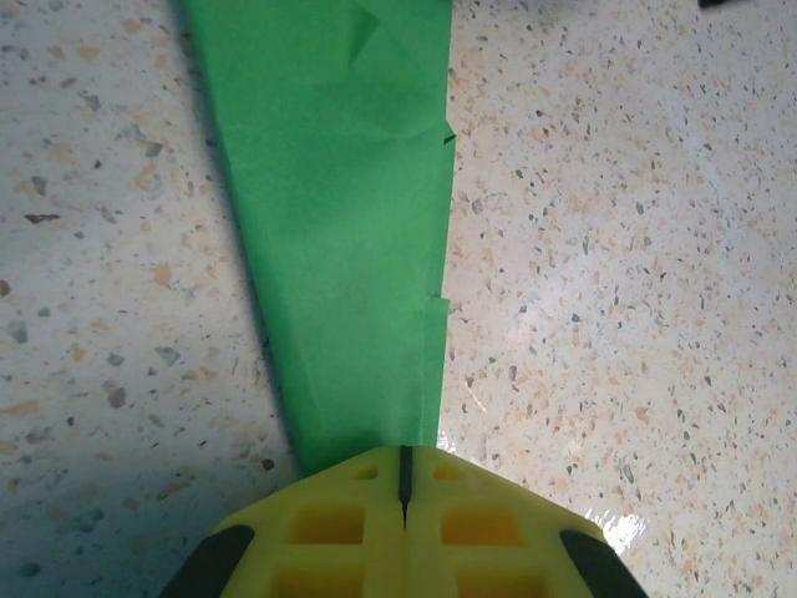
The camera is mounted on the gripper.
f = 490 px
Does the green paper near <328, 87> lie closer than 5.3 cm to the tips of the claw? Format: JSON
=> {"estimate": false}
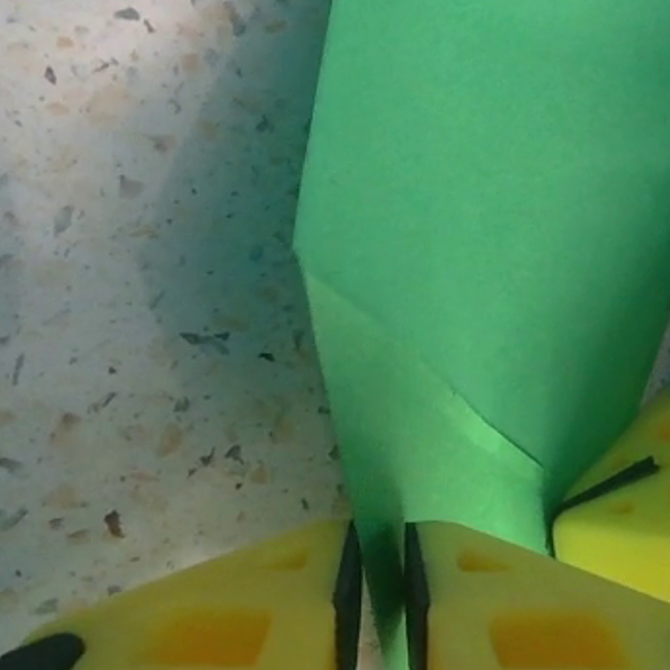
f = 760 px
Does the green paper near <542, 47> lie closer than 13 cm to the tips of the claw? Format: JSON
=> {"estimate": true}
